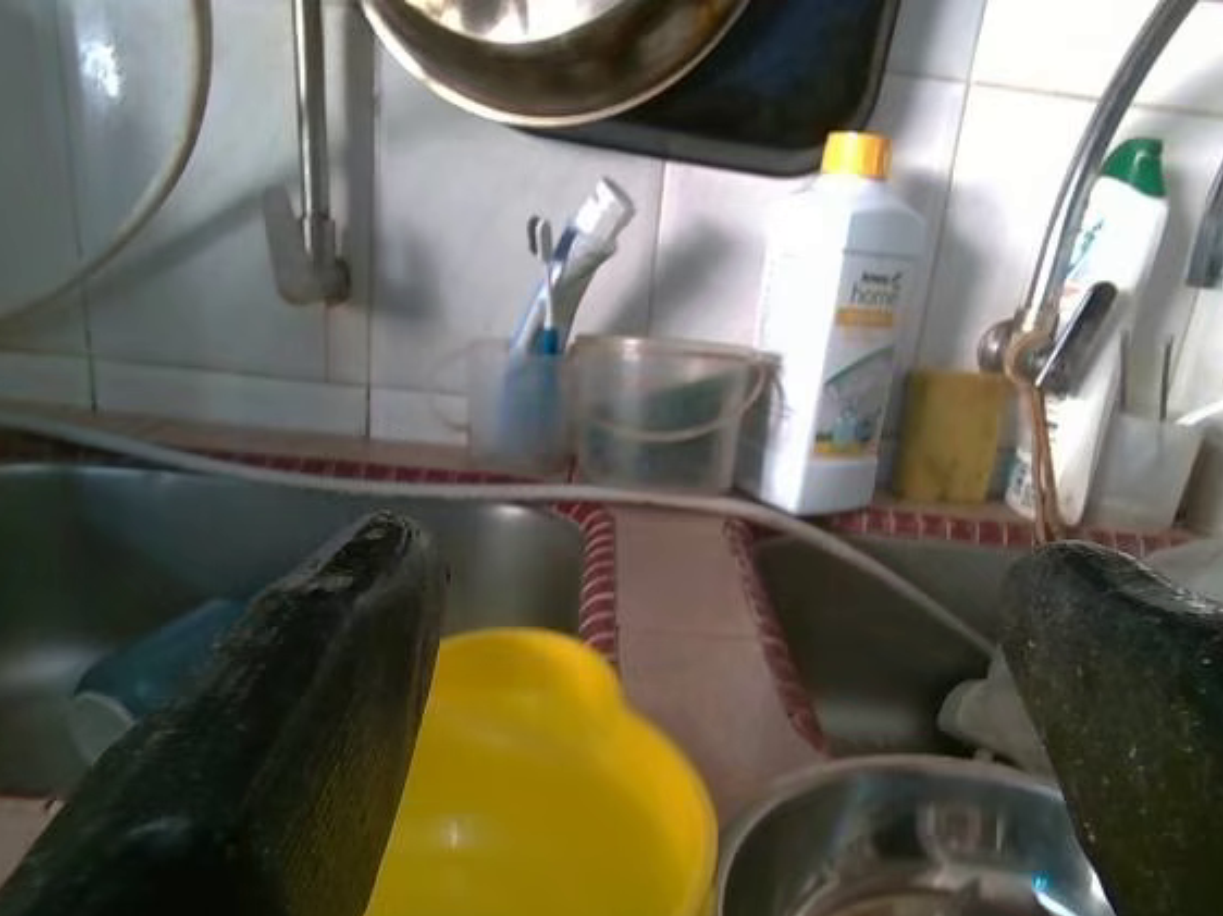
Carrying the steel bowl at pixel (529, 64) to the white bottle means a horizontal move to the right in the frame.
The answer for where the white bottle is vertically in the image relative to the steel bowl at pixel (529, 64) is down.
